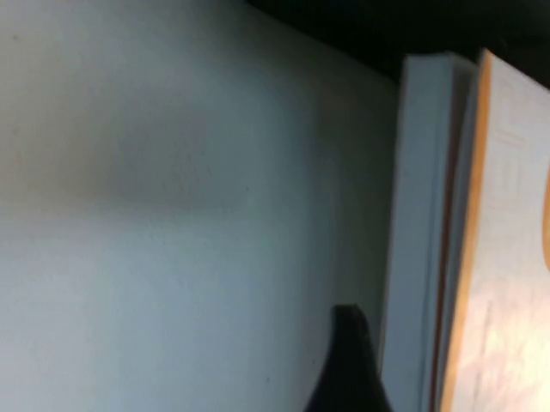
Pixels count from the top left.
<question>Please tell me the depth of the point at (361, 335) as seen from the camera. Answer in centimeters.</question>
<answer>10 centimeters</answer>
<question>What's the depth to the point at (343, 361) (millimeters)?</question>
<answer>87 millimeters</answer>
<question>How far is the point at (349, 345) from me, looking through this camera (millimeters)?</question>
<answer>92 millimeters</answer>
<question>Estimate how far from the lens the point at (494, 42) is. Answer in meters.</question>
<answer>0.19 meters</answer>
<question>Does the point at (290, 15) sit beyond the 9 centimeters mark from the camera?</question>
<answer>yes</answer>
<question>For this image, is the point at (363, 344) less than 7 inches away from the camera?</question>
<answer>yes</answer>
